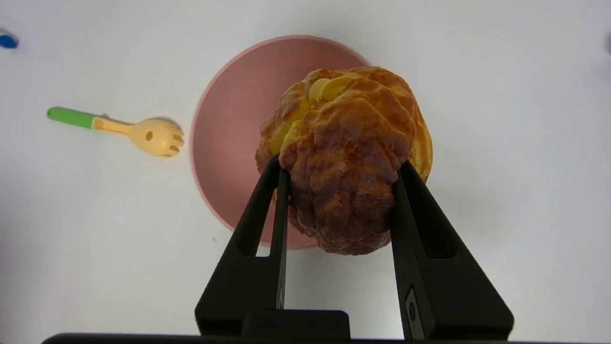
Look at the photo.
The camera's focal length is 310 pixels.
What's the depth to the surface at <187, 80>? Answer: 324 mm
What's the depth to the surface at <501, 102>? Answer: 260 mm
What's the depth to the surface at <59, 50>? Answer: 365 mm
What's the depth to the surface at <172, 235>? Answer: 307 mm
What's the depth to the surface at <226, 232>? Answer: 296 mm
